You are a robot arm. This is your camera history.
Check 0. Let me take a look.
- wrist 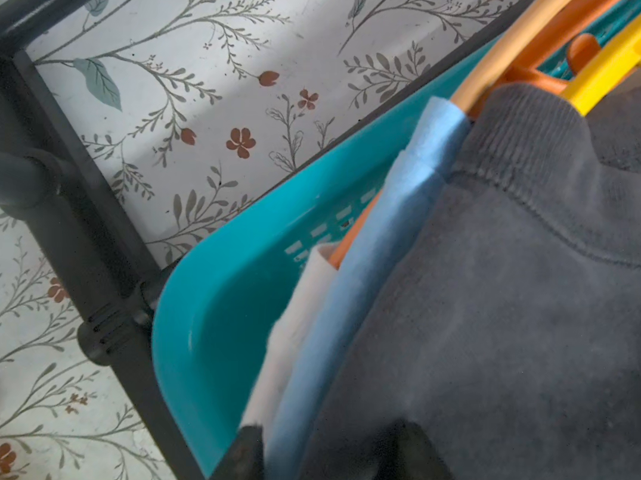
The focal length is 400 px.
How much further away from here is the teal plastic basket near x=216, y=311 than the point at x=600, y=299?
31 mm
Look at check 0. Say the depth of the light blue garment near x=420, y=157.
92 mm
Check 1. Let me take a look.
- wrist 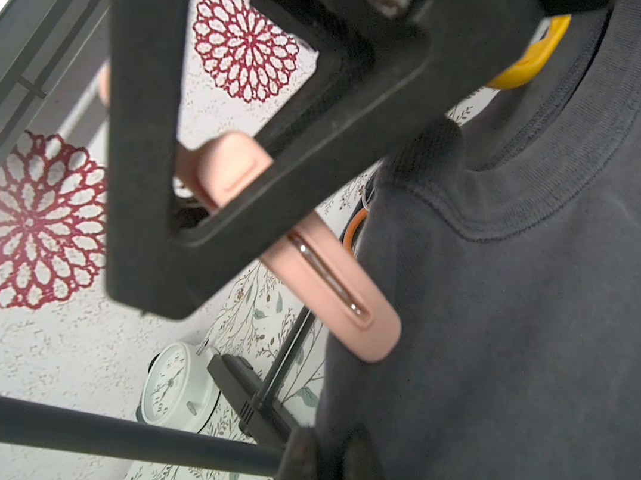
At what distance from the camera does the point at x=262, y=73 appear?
600 mm
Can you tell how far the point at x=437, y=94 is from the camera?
59 mm
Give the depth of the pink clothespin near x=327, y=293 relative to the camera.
75 mm
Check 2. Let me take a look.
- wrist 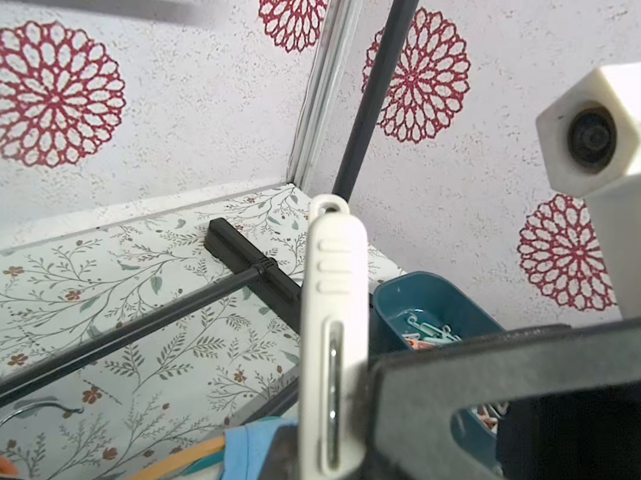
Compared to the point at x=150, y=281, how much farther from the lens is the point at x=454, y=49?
100 mm
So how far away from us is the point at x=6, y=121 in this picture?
457 mm
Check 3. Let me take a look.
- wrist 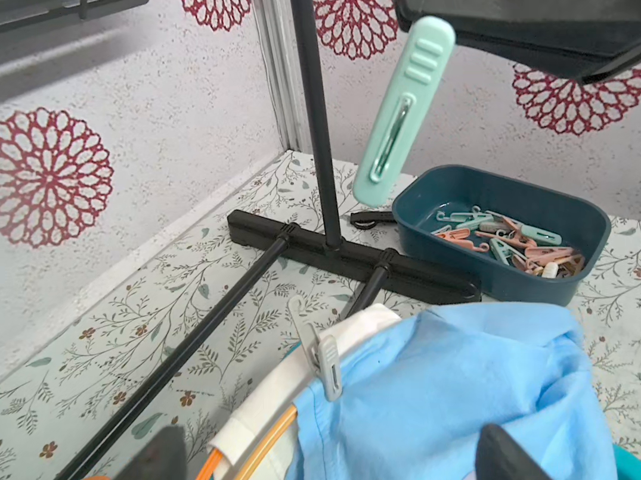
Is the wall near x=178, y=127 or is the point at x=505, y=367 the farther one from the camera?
the wall near x=178, y=127
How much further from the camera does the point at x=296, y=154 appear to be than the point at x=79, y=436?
404 mm
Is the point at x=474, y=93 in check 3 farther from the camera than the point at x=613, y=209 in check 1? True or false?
true
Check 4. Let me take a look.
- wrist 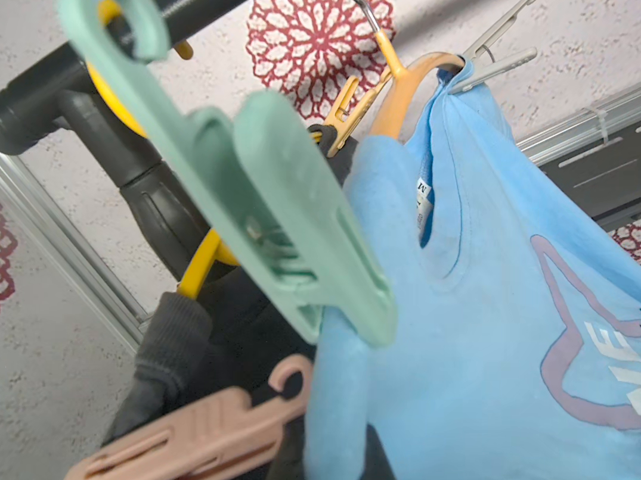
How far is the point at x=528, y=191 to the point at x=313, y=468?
278 mm
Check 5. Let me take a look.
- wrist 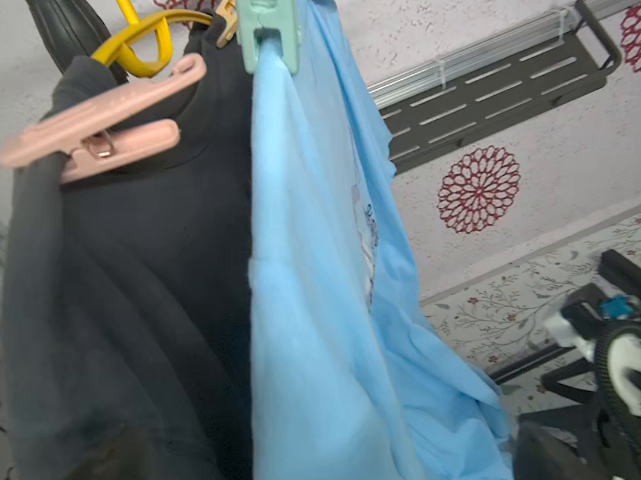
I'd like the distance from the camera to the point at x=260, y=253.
131 mm
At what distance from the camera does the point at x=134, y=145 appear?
154 mm
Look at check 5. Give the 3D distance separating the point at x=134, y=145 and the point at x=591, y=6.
715 mm
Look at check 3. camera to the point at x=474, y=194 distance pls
607 mm
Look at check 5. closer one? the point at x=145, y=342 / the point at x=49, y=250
the point at x=49, y=250
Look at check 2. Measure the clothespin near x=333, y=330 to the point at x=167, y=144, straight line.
599 mm
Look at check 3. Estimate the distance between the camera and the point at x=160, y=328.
533 mm
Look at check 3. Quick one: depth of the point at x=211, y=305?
551 mm
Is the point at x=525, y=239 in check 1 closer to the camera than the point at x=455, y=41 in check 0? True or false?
true
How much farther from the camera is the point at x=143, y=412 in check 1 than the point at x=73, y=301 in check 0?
387 mm
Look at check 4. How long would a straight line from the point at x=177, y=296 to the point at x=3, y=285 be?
457 mm
